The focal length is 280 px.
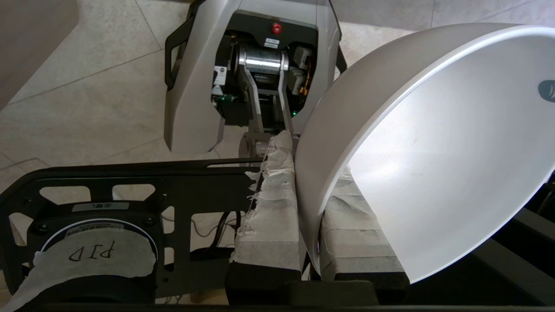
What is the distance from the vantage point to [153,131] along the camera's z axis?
1.175m

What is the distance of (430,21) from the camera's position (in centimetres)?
119.8

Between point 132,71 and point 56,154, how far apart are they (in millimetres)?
484

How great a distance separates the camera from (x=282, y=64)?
901 millimetres

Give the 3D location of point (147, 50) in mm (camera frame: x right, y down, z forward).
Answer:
(-454, -382, 976)

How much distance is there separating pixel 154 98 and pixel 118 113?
6.05 inches

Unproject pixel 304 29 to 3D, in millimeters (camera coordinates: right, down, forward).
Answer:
(78, -387, 833)

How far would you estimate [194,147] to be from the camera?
39.46 inches

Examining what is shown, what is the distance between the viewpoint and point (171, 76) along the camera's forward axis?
2.789 feet

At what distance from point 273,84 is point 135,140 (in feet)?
2.133

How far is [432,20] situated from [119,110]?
1342 mm

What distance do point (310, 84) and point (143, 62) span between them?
23.48 inches

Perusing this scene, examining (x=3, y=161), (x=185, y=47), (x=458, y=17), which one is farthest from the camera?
(x=458, y=17)

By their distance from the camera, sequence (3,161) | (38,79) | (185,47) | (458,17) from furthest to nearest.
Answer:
(458,17) > (3,161) > (38,79) > (185,47)

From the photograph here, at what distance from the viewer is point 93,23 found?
887mm

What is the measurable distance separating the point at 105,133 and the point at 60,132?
0.507 ft

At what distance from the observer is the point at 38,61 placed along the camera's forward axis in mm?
585

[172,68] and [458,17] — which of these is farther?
[458,17]

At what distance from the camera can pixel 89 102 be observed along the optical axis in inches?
40.67

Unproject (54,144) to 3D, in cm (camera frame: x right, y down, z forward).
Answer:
(-87.4, -6.0, 109.4)

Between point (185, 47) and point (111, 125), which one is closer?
point (185, 47)

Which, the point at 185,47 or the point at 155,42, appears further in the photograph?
the point at 155,42

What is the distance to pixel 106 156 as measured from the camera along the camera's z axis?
1.185m
